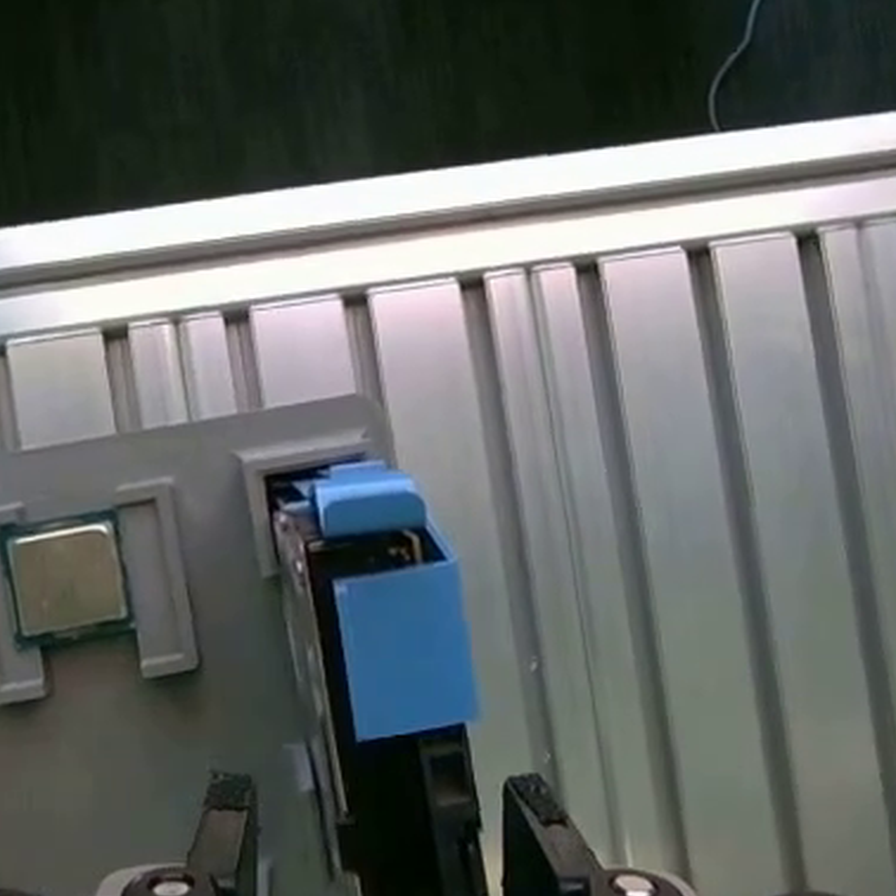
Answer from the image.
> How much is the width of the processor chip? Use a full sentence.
From the image, the width of the processor chip is estimated at 33 millimetres.
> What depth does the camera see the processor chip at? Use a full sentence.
From the lens, the processor chip is about 282 millimetres away.
